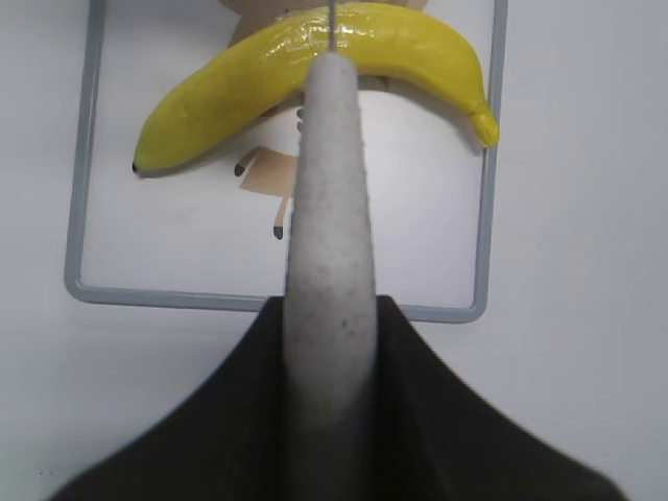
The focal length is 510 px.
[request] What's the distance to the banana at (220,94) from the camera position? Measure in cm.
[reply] Looks like 24.2 centimeters.
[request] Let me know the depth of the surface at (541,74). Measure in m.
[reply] 0.294 meters, roughly.
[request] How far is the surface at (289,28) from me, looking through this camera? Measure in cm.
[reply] I'd say 24.5 centimeters.
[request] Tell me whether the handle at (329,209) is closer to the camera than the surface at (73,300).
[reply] yes
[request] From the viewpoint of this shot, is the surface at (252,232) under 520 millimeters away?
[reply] yes
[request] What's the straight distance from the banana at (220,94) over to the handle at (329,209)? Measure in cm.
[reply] Somewhere around 16.6 centimeters.
